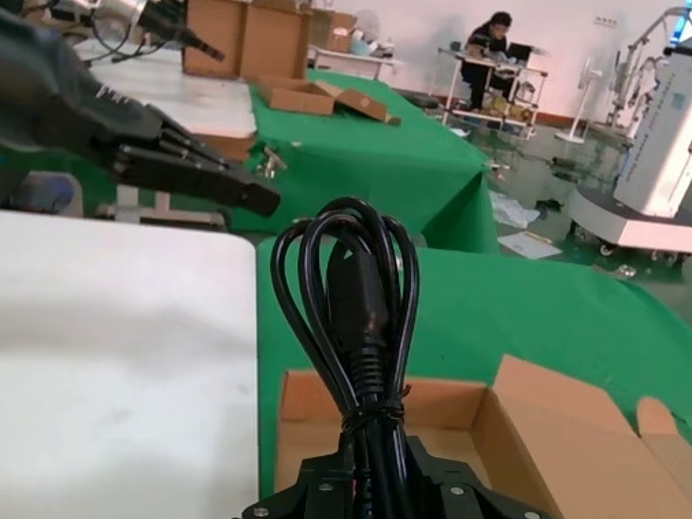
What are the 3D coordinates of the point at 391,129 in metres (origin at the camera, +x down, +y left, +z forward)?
(-0.365, -0.127, 1.498)

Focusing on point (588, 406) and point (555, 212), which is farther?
point (555, 212)

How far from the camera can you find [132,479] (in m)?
0.38

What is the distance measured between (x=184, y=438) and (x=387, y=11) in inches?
221.21

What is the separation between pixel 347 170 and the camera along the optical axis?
1247 mm

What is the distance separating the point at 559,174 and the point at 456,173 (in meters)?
3.79

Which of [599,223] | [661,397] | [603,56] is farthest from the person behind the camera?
[603,56]

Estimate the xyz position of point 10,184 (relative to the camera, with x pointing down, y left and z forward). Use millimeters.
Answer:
(-251, 1116, 1781)

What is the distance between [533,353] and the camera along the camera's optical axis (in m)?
0.62

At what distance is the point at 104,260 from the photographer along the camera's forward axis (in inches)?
25.10

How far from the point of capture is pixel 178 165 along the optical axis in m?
0.34

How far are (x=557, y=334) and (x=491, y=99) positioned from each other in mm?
5571

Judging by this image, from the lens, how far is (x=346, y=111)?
1.57 meters

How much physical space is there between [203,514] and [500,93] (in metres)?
6.04

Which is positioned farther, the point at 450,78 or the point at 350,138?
the point at 450,78

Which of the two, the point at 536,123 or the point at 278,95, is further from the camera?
the point at 536,123

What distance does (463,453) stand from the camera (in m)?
0.46

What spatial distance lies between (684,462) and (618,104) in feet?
21.63

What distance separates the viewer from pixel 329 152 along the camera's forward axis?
48.10 inches

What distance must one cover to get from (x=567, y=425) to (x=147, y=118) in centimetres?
41.7

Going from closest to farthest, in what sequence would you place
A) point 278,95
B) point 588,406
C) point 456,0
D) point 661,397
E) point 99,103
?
point 99,103 → point 588,406 → point 661,397 → point 278,95 → point 456,0

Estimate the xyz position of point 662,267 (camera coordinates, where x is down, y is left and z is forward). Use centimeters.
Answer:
(4.8, -187.7, 313.8)

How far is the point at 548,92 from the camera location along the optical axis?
6.01 m
